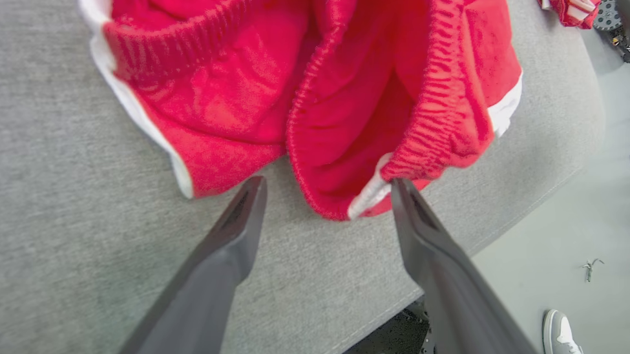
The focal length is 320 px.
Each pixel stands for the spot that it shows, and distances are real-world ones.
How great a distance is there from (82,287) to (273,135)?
8.0cm

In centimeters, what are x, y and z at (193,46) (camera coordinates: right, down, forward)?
(-3.8, -4.1, 9.7)

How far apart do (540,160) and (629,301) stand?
146.8 centimetres

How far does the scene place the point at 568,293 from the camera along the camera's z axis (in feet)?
3.10

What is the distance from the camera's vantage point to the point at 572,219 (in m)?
1.08

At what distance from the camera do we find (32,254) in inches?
3.63

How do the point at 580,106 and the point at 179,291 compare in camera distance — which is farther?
the point at 580,106

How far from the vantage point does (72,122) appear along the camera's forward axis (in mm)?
100

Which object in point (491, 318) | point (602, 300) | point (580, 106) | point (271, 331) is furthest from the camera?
point (602, 300)

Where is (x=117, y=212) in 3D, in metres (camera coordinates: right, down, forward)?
(-0.066, 0.012, 0.105)

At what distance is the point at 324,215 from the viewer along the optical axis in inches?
5.10

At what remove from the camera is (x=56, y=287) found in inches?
3.74

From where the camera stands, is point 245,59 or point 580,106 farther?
point 580,106

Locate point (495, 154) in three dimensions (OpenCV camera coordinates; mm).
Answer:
(143, -18, 242)

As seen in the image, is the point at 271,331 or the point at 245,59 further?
the point at 271,331

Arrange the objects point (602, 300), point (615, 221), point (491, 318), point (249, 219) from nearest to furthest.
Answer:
point (491, 318) → point (249, 219) → point (602, 300) → point (615, 221)

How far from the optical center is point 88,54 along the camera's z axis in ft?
0.34

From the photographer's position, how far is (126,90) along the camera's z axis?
4.00 inches

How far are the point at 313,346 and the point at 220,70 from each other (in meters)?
0.12

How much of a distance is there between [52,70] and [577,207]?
1.50 meters

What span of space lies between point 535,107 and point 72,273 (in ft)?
1.18

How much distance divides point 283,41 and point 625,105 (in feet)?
8.76

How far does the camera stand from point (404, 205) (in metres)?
0.09
